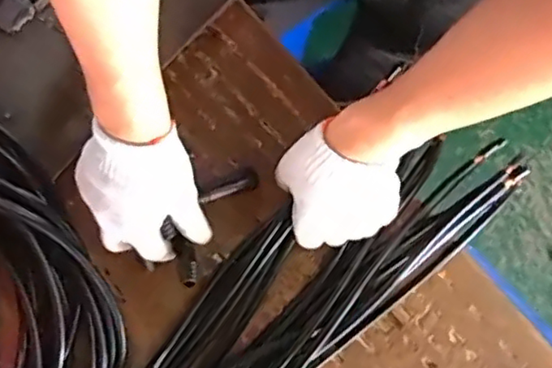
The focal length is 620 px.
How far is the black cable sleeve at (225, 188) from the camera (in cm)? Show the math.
Edges: (198, 196), (258, 175)
True size ≈ 6.3 cm
Size in pixels = √((258 − 198)² + (196 − 175)²) = 64 px
Distance = focal length × true size ÷ size in pixels = 620 × 6.3 ÷ 64 = 61.0 cm
